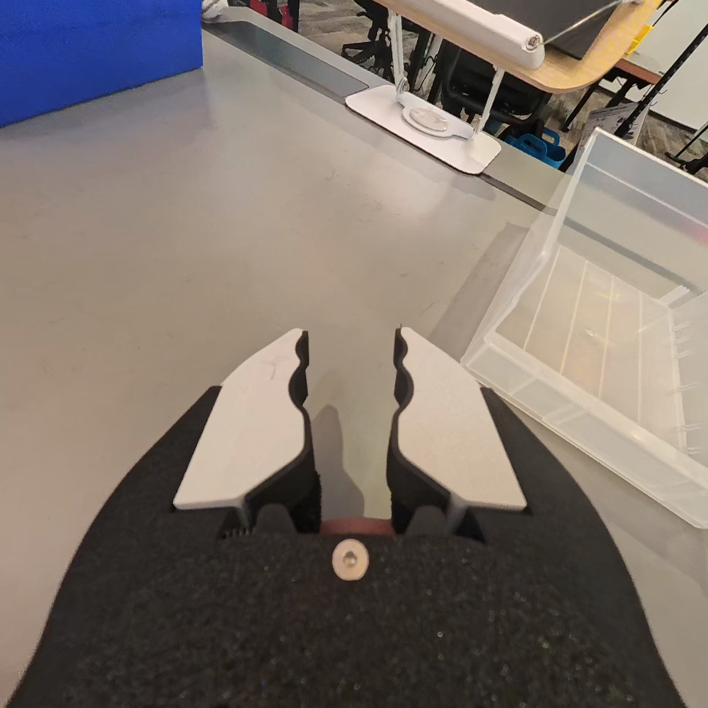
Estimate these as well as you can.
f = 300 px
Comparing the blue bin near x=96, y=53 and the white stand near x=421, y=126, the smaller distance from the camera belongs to the blue bin.
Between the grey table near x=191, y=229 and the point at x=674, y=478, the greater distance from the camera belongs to the grey table near x=191, y=229.
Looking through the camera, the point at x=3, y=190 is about 21 centimeters away.
